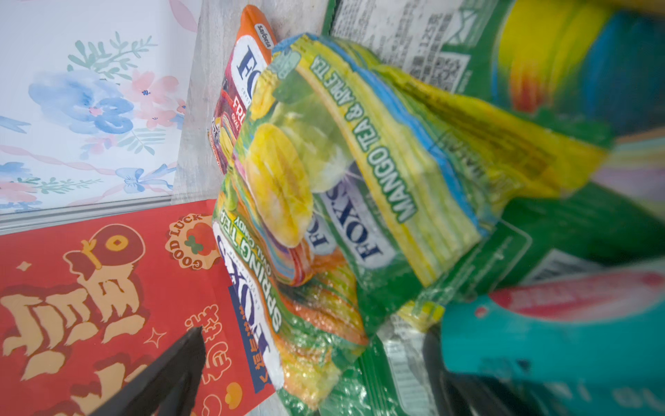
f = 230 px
Report the depth value at the spot at pixel (x=478, y=92). Measure in centimetres. Leave out the unit. -> 6.8
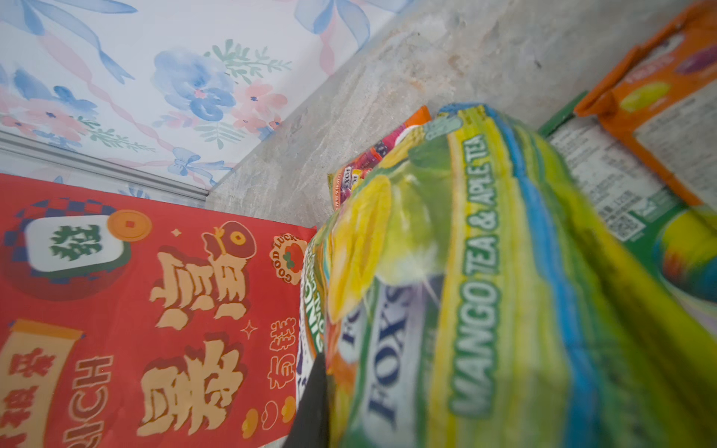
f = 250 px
Report the depth value at the spot at pixel (x=467, y=20). Measure in centimetres. Leave out the unit. -> 26.4
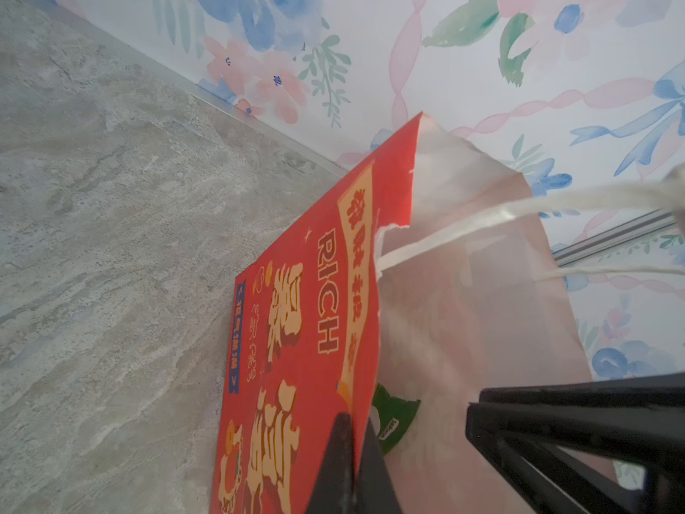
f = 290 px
Report the depth value at the spot at pixel (x=498, y=449). Measure in centimetres. Leave out the unit. -> 11.5
